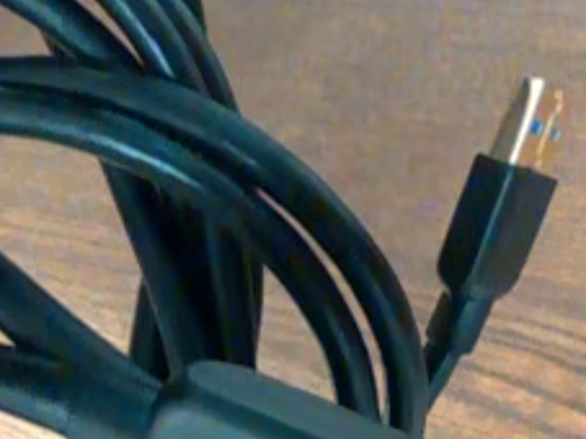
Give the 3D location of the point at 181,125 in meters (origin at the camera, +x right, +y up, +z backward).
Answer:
(-0.014, 0.011, -0.103)

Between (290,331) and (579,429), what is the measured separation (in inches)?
4.28

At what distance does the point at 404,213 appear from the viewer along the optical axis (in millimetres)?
316

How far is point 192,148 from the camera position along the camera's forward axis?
104mm

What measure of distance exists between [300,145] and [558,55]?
107 millimetres

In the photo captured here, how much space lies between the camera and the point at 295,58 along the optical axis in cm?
37.3

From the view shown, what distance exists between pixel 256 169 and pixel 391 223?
0.707ft

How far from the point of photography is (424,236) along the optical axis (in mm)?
308

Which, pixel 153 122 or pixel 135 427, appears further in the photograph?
pixel 153 122

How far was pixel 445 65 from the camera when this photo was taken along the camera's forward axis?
0.337 metres

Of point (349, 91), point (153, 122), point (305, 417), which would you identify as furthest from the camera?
point (349, 91)

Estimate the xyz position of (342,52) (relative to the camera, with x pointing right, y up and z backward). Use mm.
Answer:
(21, 72, -363)

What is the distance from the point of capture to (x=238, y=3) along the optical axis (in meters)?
0.405

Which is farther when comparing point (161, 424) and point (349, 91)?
point (349, 91)

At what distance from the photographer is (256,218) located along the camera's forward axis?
0.346ft

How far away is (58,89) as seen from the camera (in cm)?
10.2

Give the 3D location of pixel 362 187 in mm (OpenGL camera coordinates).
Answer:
(27, 13, -329)

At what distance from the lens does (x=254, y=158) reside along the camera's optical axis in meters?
0.105

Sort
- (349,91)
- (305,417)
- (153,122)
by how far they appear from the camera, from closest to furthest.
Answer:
(305,417)
(153,122)
(349,91)

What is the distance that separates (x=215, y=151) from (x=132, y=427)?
0.037m

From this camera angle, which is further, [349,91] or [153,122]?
[349,91]

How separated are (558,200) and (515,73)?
0.187ft

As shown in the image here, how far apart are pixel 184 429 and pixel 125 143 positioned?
3.8cm
